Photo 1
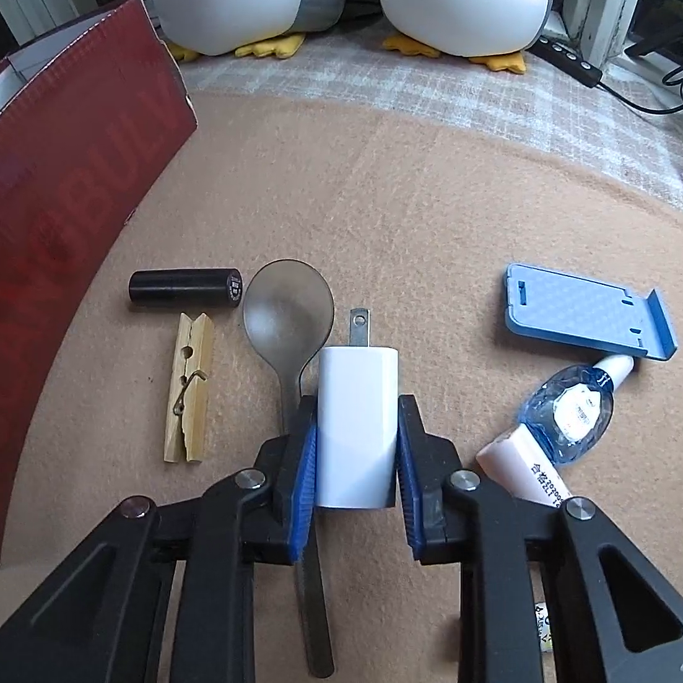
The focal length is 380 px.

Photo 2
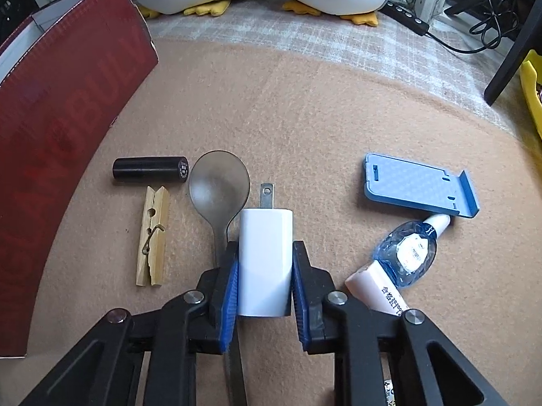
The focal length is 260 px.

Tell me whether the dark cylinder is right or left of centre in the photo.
left
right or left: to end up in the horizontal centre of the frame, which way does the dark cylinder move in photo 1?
right
